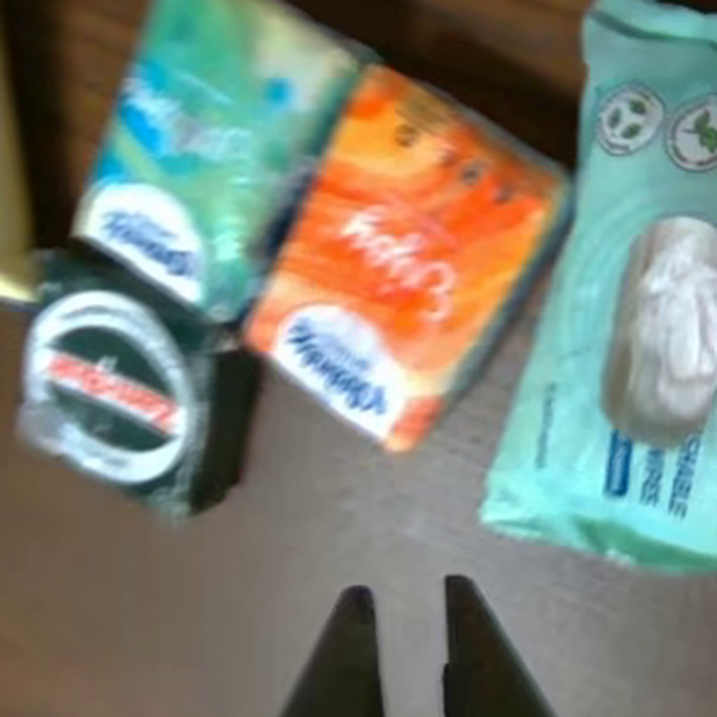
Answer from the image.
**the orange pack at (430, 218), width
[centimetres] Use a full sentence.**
Measured across, the orange pack at (430, 218) comes to 5.2 centimetres.

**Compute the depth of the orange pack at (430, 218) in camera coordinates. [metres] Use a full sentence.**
From where the picture was taken, the orange pack at (430, 218) is about 0.169 metres away.

